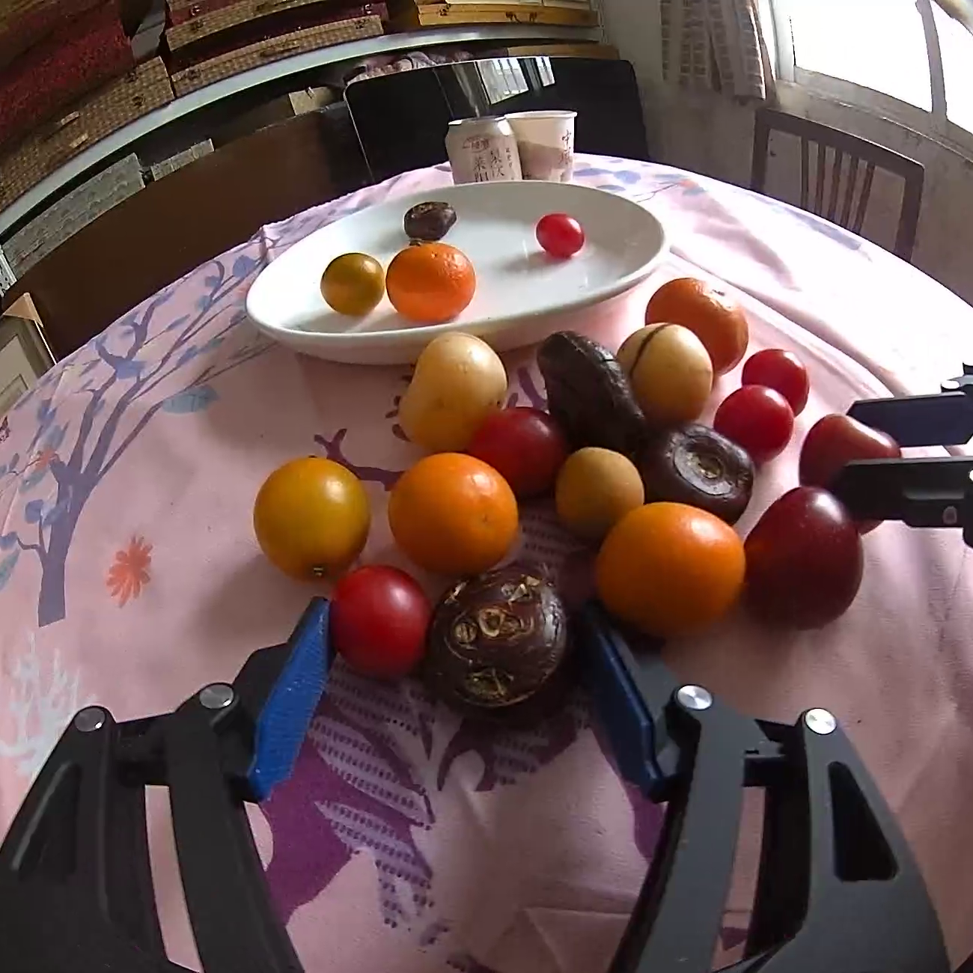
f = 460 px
Prompt: If a fog effect that thickens with distance were added to this image, which of the cherry tomato at x=379, y=613 or the paper cup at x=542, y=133 would stay more clearly visible?
1. the paper cup
2. the cherry tomato
Response: 2

Prompt: Splitting the image with a vertical line between the cherry tomato at x=379, y=613 and the dark brown fruit at x=691, y=464, is the cherry tomato at x=379, y=613 in the left or right part?
1. left
2. right
Response: 1

Prompt: Excluding the object nearer the left edge of the view, which one remains, the cherry tomato at x=379, y=613 or the paper cup?
1. the paper cup
2. the cherry tomato
Response: 1

Prompt: If the arm drove the camera straight at either of the dark brown fruit at x=691, y=464 or the paper cup at the same speed, which would leave less time to stop before impact?
1. the dark brown fruit
2. the paper cup
Response: 1

